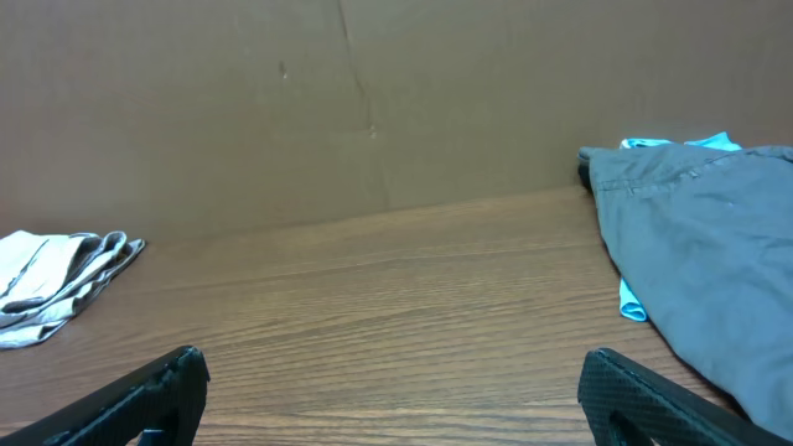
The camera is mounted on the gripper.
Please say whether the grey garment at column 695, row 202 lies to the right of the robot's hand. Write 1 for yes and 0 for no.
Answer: 1
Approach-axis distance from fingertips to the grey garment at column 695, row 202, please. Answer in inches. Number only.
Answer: 11.9
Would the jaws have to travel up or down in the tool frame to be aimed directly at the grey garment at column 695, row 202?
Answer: down
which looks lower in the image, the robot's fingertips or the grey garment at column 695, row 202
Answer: the robot's fingertips
